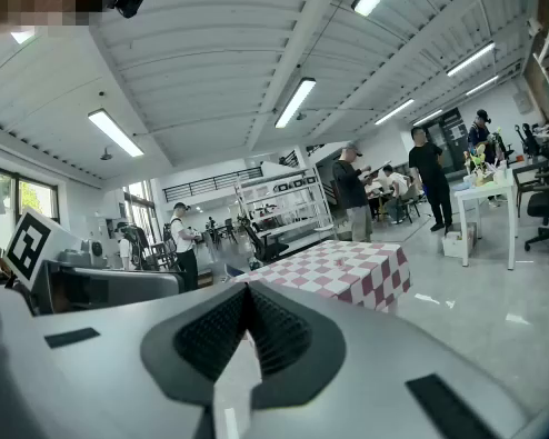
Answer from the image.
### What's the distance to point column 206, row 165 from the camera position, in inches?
142.2 inches

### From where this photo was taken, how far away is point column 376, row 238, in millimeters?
3202 millimeters

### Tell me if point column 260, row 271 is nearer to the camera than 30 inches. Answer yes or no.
no

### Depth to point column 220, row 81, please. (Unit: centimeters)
164.5 centimeters

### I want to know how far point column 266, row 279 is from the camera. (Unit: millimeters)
913 millimeters

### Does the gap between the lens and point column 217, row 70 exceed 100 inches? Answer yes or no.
no

